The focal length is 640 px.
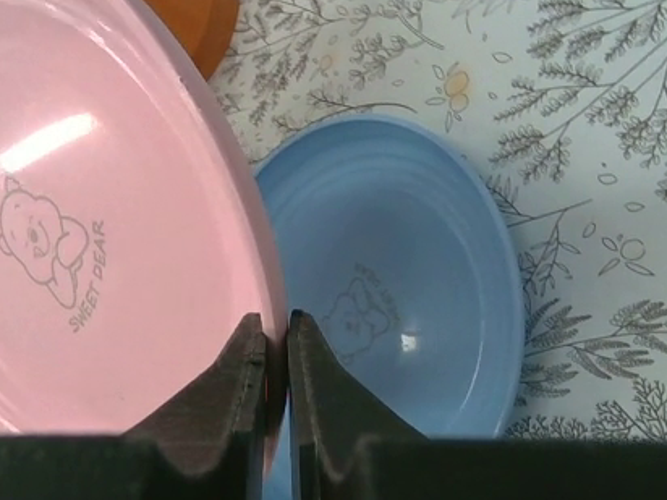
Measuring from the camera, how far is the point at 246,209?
0.394ft

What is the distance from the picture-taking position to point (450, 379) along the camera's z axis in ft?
0.912

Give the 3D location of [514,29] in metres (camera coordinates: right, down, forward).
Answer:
(0.079, -0.097, 0.286)

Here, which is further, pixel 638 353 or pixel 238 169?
pixel 638 353

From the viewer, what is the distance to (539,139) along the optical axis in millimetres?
270

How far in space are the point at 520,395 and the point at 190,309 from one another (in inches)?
5.97

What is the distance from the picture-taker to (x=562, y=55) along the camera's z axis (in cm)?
26.8

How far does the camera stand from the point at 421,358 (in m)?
0.288

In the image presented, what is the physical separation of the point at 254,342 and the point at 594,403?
168 mm

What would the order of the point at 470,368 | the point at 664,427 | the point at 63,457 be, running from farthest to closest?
the point at 470,368 > the point at 664,427 > the point at 63,457

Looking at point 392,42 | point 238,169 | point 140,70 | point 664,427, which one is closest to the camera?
point 238,169

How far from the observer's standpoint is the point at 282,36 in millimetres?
398

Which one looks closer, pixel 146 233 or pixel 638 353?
pixel 146 233

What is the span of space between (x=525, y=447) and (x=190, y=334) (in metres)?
0.143

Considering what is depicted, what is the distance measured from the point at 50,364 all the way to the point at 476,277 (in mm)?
169

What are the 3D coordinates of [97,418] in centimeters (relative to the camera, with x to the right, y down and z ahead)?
(-7.7, 5.5, 20.2)

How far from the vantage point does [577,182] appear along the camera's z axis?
0.842 ft

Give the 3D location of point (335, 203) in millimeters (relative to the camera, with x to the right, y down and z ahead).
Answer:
(1, -24, 330)

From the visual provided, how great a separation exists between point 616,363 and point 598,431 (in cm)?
2.6

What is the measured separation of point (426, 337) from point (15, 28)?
0.664 feet

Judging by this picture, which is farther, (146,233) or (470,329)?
(470,329)

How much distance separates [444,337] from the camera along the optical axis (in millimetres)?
281

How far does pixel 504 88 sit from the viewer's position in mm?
285
